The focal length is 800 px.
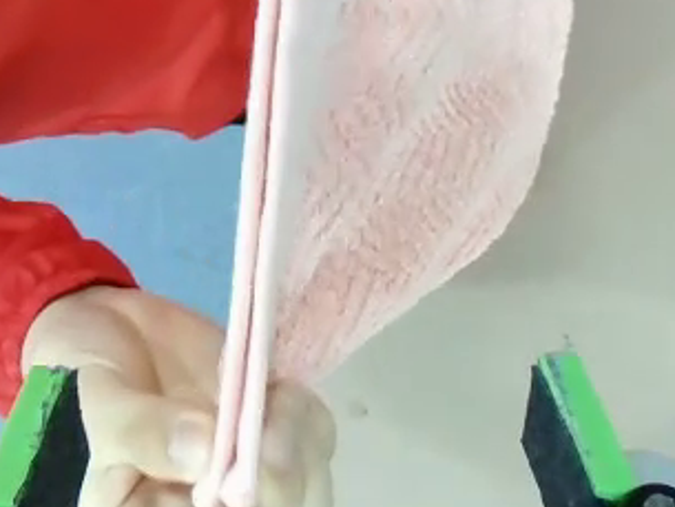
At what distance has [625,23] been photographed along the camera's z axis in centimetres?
52.1

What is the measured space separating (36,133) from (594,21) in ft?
1.38

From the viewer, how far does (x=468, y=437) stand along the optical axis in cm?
63.7

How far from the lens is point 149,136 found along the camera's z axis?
1864 mm

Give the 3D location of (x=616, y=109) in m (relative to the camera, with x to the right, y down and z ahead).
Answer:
(0.197, -0.098, 0.536)

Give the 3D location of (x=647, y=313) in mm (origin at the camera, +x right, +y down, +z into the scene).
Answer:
(224, 47, 553)

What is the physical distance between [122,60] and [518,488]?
452mm

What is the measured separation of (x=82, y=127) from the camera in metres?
0.61

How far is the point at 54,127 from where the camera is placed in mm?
579

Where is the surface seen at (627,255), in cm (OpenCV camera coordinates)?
(20.8, 0.5, 55.2)

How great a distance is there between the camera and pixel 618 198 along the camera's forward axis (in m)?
0.55

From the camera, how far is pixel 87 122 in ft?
1.96

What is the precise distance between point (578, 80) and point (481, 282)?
169 millimetres

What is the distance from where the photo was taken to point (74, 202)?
2026 mm

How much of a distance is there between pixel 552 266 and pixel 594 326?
5.5 cm

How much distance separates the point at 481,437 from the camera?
632 mm

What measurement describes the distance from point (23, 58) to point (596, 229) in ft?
1.35
